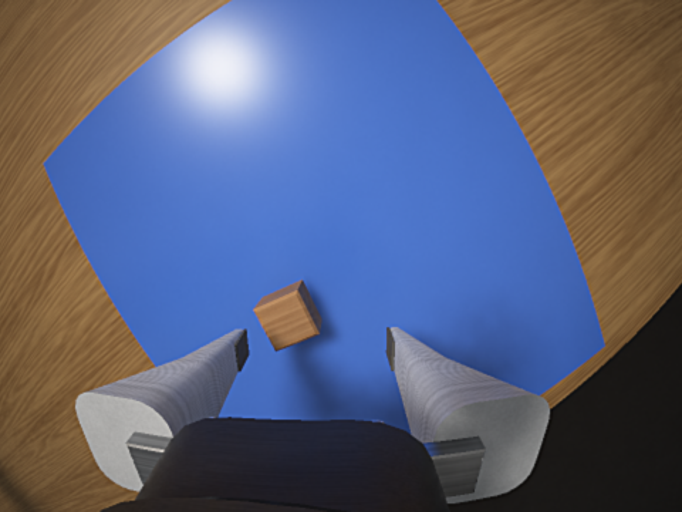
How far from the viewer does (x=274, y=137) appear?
179mm

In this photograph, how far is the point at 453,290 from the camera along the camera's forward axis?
0.193 meters

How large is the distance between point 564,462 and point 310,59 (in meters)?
0.643

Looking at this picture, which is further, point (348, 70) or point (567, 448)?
point (567, 448)

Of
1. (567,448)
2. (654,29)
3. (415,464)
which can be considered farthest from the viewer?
(567,448)

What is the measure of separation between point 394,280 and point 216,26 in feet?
0.583

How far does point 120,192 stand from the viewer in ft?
0.603

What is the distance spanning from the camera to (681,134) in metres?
0.174

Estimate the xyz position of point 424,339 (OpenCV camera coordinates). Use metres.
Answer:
(0.048, 0.048, 0.198)

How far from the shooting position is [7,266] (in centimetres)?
19.3

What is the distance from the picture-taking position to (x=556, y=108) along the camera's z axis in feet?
0.575

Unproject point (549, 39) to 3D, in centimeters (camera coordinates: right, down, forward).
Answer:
(12.9, -13.4, 16.7)

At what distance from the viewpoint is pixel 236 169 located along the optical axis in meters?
0.182

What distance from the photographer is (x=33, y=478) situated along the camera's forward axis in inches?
9.19

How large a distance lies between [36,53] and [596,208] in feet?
1.330

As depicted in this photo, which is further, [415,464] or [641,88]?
[641,88]

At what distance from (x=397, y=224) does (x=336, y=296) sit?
5.1 cm
